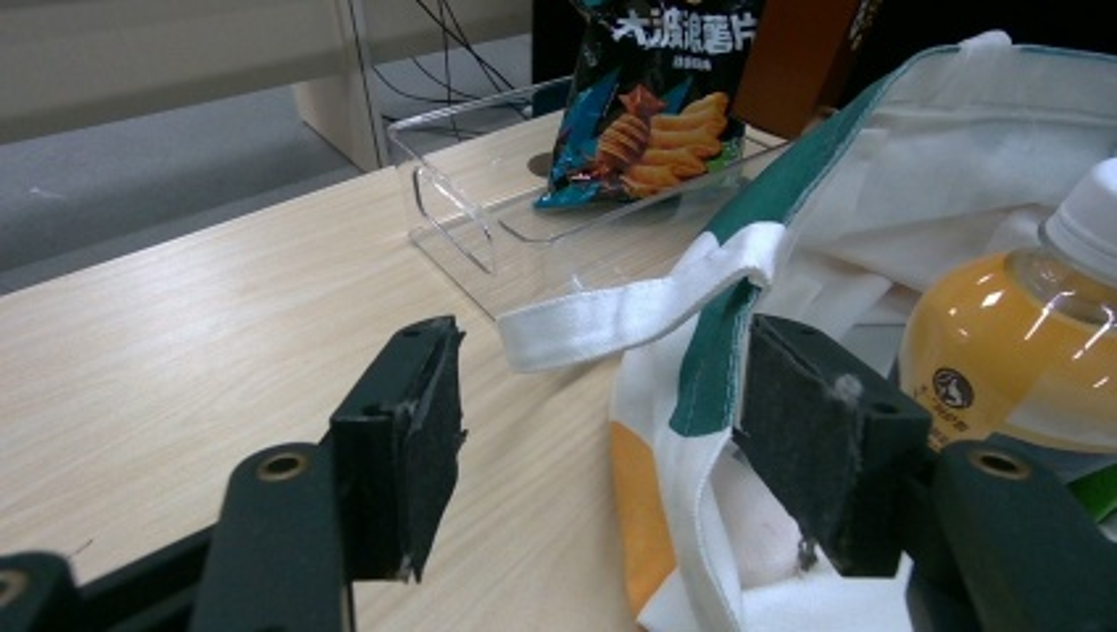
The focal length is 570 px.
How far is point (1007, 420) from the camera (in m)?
0.14
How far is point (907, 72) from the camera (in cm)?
21.8
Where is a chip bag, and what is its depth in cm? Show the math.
Pixel: (649, 130)
Edge pixels: (573, 92), (734, 116)
Span in pixels = √((734 − 573)² + (116 − 92)²) = 163 px
True span ≈ 10.5 cm
Depth = focal length × true span ÷ span in pixels = 570 × 10.5 ÷ 163 = 36.7 cm
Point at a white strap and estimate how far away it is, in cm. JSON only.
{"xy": [575, 327], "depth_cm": 19.5}
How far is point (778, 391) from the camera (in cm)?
9.0
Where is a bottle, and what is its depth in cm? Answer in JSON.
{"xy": [1010, 335], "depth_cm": 13.9}
